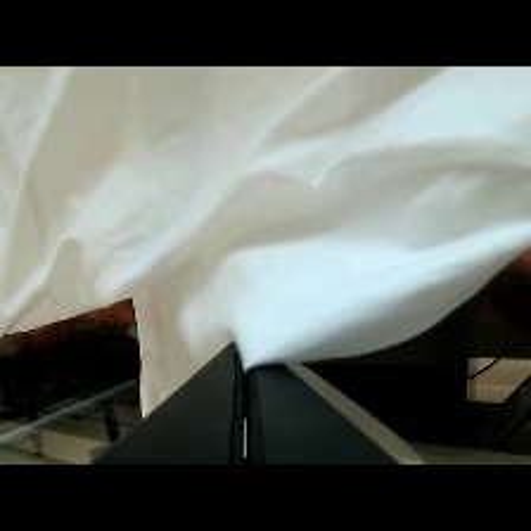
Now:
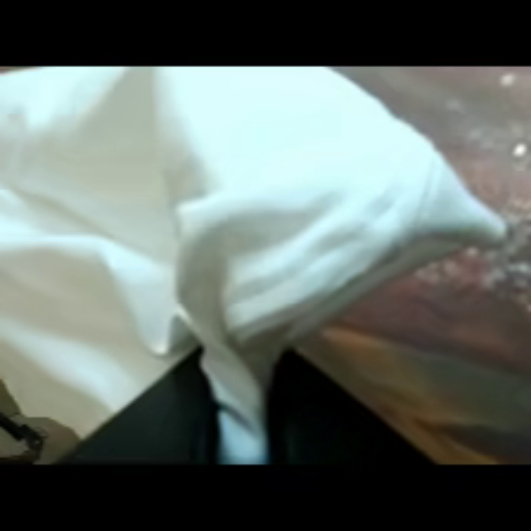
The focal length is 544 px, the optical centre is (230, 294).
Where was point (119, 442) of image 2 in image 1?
on the gripper
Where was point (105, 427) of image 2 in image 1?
on the gripper
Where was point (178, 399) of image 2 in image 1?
on the gripper
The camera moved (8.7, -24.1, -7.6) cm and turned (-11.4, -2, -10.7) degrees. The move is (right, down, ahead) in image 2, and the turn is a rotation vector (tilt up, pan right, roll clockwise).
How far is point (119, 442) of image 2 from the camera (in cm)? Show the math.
Same point in image 1: it moves with the camera, so can't triangulate
Depth ~ 10.4 cm
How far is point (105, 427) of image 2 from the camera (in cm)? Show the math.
Same point in image 1: it moves with the camera, so can't triangulate
Depth ~ 11.0 cm
